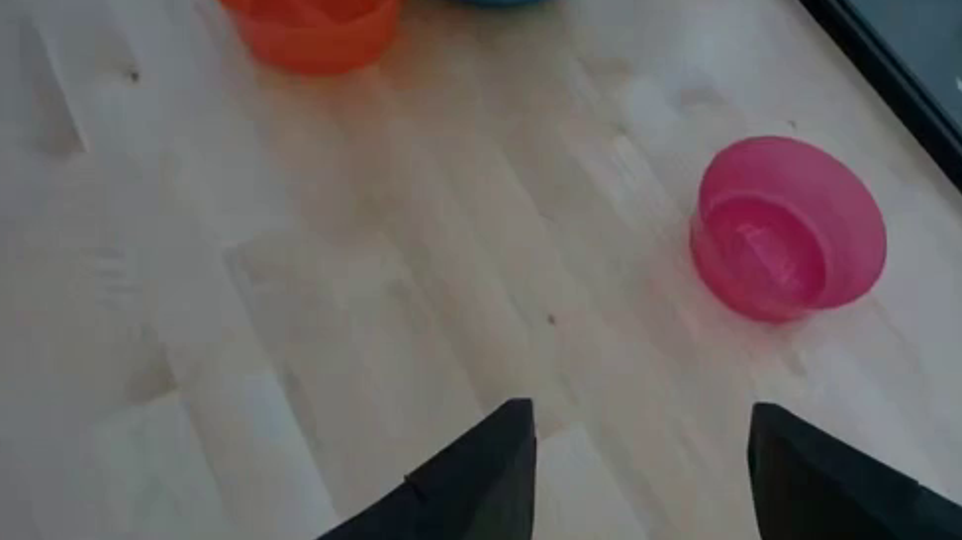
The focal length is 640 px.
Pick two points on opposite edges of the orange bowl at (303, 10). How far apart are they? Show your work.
Actual size ≈ 9.5 cm
Edges: (234, 19), (398, 19)
Size in the image = 398 - 234 = 164 px
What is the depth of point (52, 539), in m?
0.284
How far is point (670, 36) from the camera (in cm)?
48.4
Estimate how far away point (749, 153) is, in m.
0.408
